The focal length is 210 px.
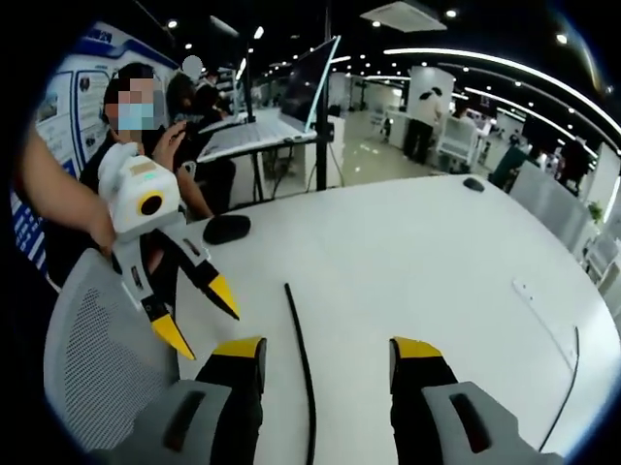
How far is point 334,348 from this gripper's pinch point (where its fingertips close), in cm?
11.9

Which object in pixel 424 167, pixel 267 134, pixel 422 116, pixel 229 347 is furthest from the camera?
pixel 424 167

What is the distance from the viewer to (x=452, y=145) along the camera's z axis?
2.042 metres

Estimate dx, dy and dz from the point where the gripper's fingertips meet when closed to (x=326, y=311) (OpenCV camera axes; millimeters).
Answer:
(5, 32, 137)

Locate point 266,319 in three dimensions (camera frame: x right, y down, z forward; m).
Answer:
(-0.070, 0.103, 0.249)

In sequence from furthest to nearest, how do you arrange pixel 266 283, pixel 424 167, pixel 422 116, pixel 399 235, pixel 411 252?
1. pixel 424 167
2. pixel 422 116
3. pixel 399 235
4. pixel 411 252
5. pixel 266 283

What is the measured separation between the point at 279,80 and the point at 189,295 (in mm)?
5536

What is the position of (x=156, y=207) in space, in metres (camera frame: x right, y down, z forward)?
(-0.146, -0.030, 0.140)

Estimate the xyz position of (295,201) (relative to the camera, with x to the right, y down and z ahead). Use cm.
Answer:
(-5.7, -9.1, 47.1)

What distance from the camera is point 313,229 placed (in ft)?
1.296

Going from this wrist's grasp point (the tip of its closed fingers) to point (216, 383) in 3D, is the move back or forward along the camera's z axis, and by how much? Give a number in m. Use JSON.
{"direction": "back", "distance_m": 0.068}

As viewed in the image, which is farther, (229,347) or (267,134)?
(267,134)

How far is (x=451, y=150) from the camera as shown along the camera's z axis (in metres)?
2.080

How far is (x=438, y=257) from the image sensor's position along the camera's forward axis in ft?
1.117

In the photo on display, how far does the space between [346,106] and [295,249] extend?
5442 mm

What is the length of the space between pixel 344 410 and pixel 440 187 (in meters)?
0.669

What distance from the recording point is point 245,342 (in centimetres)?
9.0

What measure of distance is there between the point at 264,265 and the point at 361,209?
0.251 metres

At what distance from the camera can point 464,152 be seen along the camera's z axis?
77.42 inches

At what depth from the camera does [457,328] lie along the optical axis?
229mm

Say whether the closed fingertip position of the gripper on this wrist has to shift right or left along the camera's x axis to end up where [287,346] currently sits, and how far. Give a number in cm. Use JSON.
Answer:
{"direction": "left", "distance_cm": 4.3}

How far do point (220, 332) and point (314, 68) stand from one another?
552mm

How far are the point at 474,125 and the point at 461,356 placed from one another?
2817mm

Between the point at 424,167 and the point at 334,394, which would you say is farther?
the point at 424,167

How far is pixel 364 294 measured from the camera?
11.13 inches

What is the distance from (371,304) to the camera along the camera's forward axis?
0.270m

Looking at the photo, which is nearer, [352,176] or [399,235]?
[399,235]
